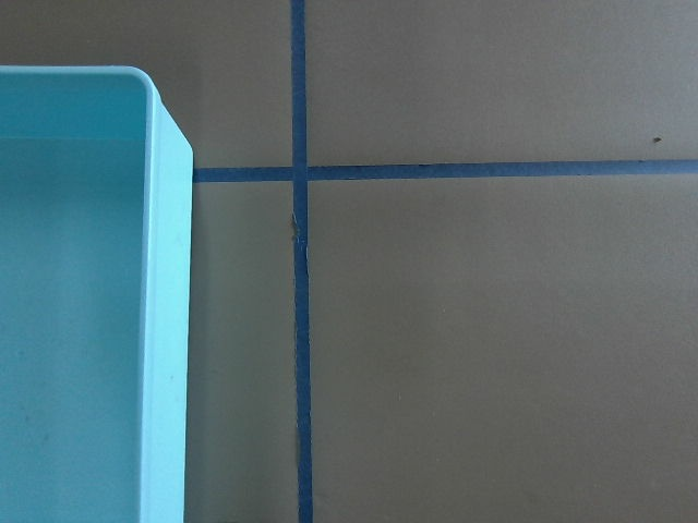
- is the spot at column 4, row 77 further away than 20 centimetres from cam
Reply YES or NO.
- YES
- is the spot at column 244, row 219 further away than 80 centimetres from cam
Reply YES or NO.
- NO
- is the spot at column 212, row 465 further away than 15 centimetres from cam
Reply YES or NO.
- YES
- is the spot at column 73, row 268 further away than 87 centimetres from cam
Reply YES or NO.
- NO
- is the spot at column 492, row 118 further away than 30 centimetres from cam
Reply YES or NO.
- YES
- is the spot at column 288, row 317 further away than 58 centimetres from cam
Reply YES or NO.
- NO
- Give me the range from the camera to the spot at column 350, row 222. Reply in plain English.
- About 36.6 centimetres.
